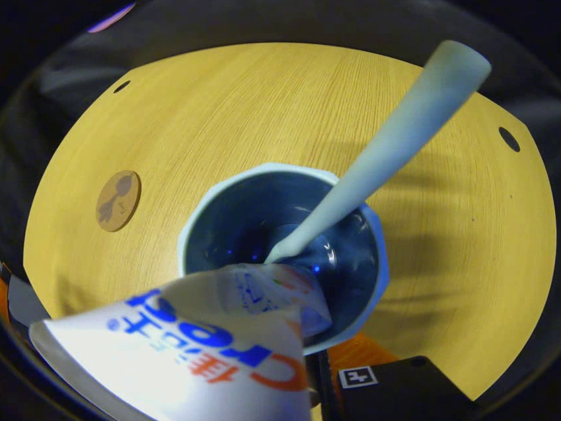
How far away does the surface at (202, 113) sit from the point where this was shot? (in millimetres) Reply in plain English.
I'd say 233 mm.
Tell me how far it is between the surface at (394, 301) and the surface at (298, 160). (in millimetres) Reply in plain English.
Somewhere around 168 mm.
please estimate depth for the surface at (394, 301)
(in millimetres) Reply in plain English.
The depth is 146 mm.
Which sits in front relative to the camera, the surface at (410, 215) or the surface at (185, 243)? Reply in plain English.
Looks like the surface at (185, 243).
